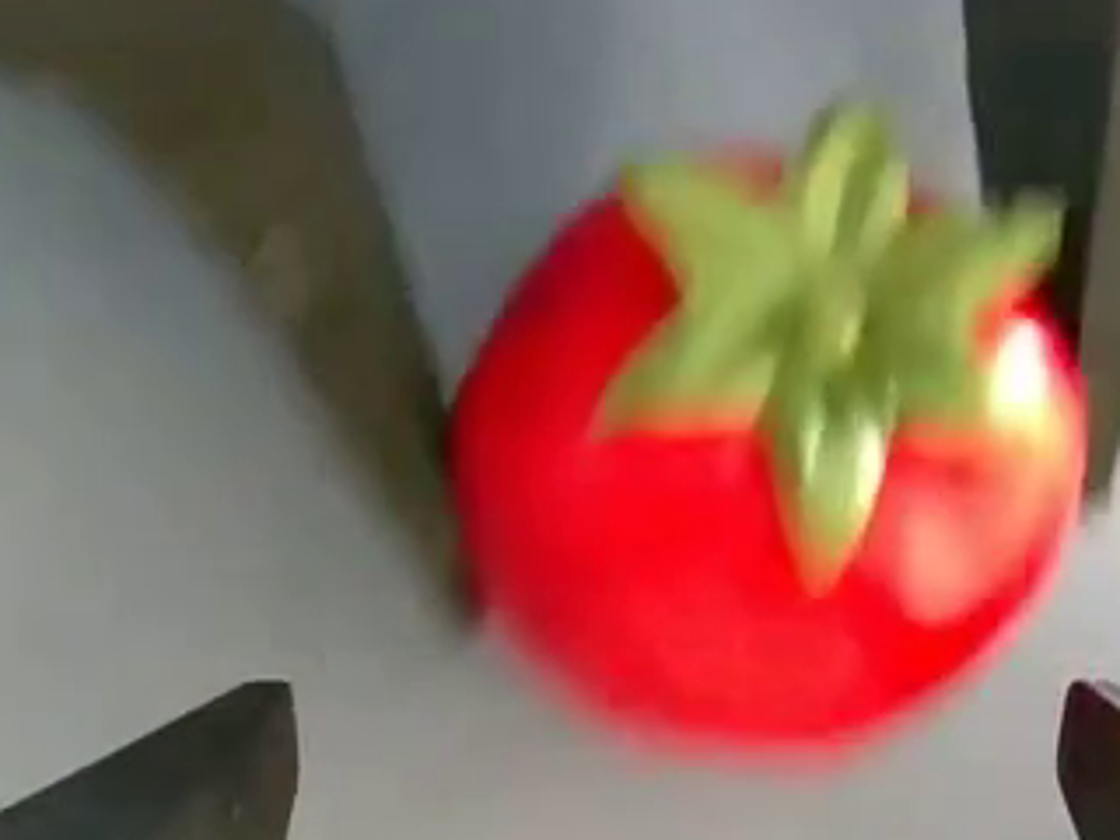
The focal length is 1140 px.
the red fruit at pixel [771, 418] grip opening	0.063m.
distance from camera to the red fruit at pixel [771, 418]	0.103m.
